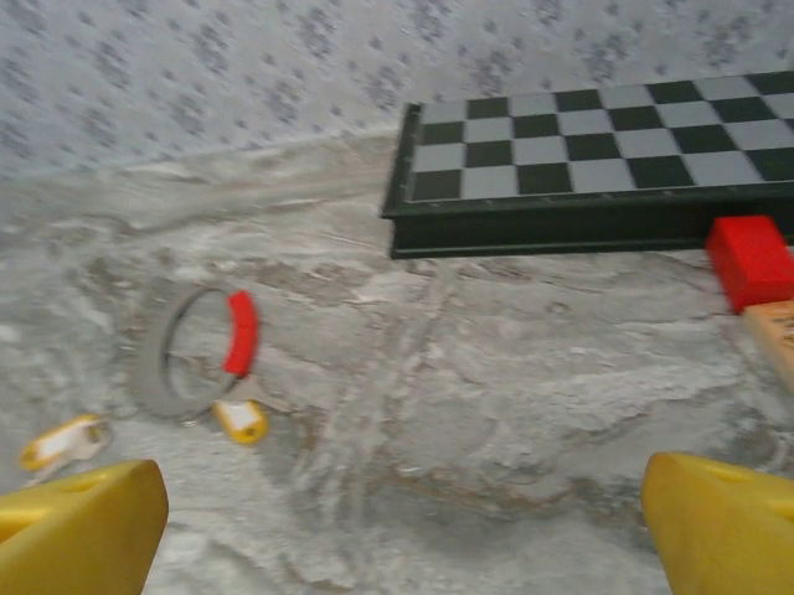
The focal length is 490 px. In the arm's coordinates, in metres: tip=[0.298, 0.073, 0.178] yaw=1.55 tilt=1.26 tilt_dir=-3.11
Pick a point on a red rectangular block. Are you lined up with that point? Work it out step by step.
Red rectangular block: at (751, 259)
Where the gripper would land, going straight down: below the picture
Gap right in the picture ~ 0.192 m
Gap up in the picture ~ 0.182 m
Picture right, in the arm's axes = (cos(yaw), sin(yaw)) = (cos(1.55), sin(1.55)) = (0.021, 1.000)
Picture up, in the arm's axes = (-sin(yaw), cos(yaw)) = (-1.000, 0.021)
Move = gap right * picture right + gap up * picture up = 0.192 * (0.021, 1.000) + 0.182 * (-1.000, 0.021) = (-0.178, 0.196) m
New position = tip + move = (0.298, 0.073) + (-0.178, 0.196) = (0.120, 0.269) m
Length of the move = sqrt((-0.178)**2 + 0.196**2) = 0.265 m
Lined up (within 0.02 m)? 0.265 >= 0.02, so no
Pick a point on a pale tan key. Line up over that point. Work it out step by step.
Pale tan key: at (62, 441)
Where the gripper would land, going straight down: below the picture
Gap right in the picture ~ -0.248 m
Gap up in the picture ~ 0.119 m
Picture right, in the arm's axes = (cos(yaw), sin(yaw)) = (cos(1.55), sin(1.55)) = (0.021, 1.000)
Picture up, in the arm's axes = (-sin(yaw), cos(yaw)) = (-1.000, 0.021)
Move = gap right * picture right + gap up * picture up = -0.248 * (0.021, 1.000) + 0.119 * (-1.000, 0.021) = (-0.124, -0.246) m
New position = tip + move = (0.298, 0.073) + (-0.124, -0.246) = (0.174, -0.173) m
Length of the move = sqrt((-0.124)**2 + (-0.246)**2) = 0.275 m
Lined up to begin with (within 0.02 m)? 0.275 >= 0.02, so no
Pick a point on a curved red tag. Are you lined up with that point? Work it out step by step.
Curved red tag: at (242, 332)
Where the gripper would land, going straight down: below the picture
Gap right in the picture ~ -0.138 m
Gap up in the picture ~ 0.188 m
Picture right, in the arm's axes = (cos(yaw), sin(yaw)) = (cos(1.55), sin(1.55)) = (0.021, 1.000)
Picture up, in the arm's axes = (-sin(yaw), cos(yaw)) = (-1.000, 0.021)
Move = gap right * picture right + gap up * picture up = -0.138 * (0.021, 1.000) + 0.188 * (-1.000, 0.021) = (-0.191, -0.134) m
New position = tip + move = (0.298, 0.073) + (-0.191, -0.134) = (0.107, -0.061) m
Length of the move = sqrt((-0.191)**2 + (-0.134)**2) = 0.233 m
Lined up (within 0.02 m)? 0.233 >= 0.02, so no
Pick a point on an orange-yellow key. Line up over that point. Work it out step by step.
Orange-yellow key: at (245, 423)
Where the gripper would land, going straight down: below the picture
Gap right in the picture ~ -0.124 m
Gap up in the picture ~ 0.119 m
Picture right, in the arm's axes = (cos(yaw), sin(yaw)) = (cos(1.55), sin(1.55)) = (0.021, 1.000)
Picture up, in the arm's axes = (-sin(yaw), cos(yaw)) = (-1.000, 0.021)
Move = gap right * picture right + gap up * picture up = -0.124 * (0.021, 1.000) + 0.119 * (-1.000, 0.021) = (-0.122, -0.122) m
New position = tip + move = (0.298, 0.073) + (-0.122, -0.122) = (0.176, -0.049) m
Length of the move = sqrt((-0.122)**2 + (-0.122)**2) = 0.173 m
Lined up to begin with (within 0.02 m)? 0.173 >= 0.02, so no
